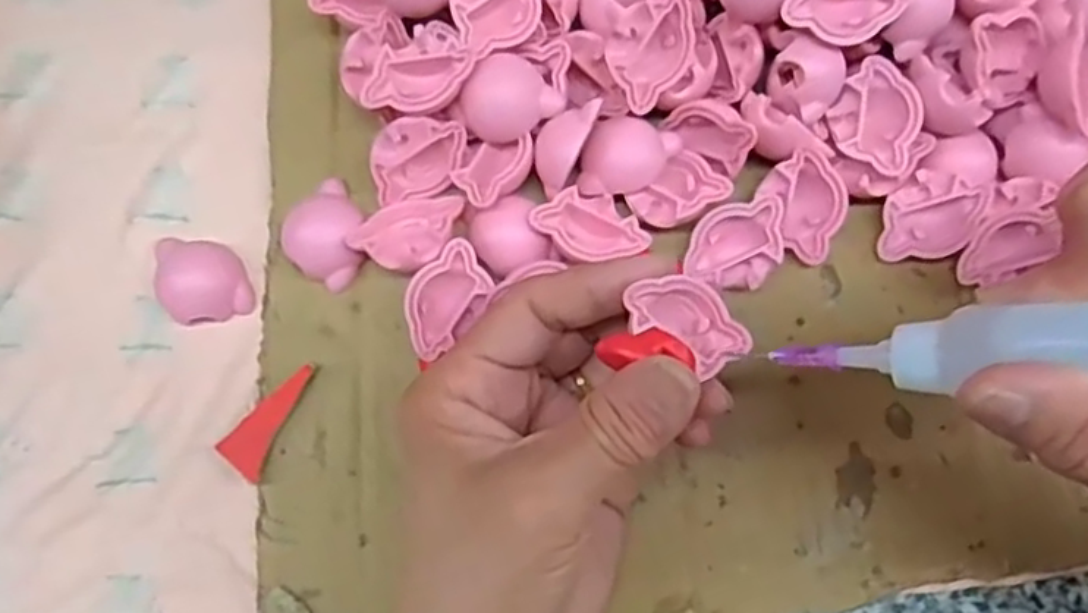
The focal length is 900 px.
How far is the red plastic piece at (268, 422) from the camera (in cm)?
28.7
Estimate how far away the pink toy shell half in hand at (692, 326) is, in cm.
24.3
